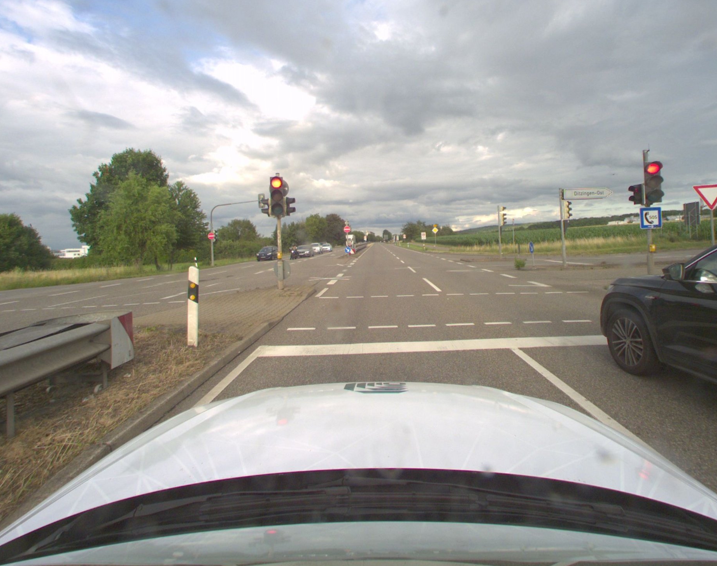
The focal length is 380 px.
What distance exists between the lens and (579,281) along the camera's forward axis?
13.3 metres

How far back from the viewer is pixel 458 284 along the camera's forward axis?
12764 mm

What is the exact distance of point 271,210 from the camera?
11.3 meters

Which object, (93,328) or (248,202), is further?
(248,202)

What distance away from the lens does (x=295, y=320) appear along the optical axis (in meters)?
7.61

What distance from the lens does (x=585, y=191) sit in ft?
57.4

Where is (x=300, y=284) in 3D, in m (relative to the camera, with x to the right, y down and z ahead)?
(-2.08, 0.02, 13.98)

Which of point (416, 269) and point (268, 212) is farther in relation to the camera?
point (416, 269)

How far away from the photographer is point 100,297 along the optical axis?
46.9 ft

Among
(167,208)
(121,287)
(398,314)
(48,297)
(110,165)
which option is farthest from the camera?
(110,165)

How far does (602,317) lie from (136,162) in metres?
42.1

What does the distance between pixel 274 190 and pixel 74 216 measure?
3451cm

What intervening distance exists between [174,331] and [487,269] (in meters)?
15.8

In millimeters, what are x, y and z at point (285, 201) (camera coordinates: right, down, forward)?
(-2184, -2432, 11285)

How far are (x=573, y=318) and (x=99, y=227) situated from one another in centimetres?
3994

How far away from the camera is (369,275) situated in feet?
56.3

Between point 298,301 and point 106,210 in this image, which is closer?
point 298,301

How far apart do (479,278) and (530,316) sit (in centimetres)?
781

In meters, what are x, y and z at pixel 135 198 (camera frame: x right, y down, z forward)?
(-18.88, -7.13, 32.12)

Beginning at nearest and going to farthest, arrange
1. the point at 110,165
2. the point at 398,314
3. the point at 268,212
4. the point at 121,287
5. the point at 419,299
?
the point at 398,314
the point at 419,299
the point at 268,212
the point at 121,287
the point at 110,165

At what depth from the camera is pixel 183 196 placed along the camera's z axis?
38469mm

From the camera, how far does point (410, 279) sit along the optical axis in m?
15.0

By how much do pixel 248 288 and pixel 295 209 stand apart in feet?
12.1
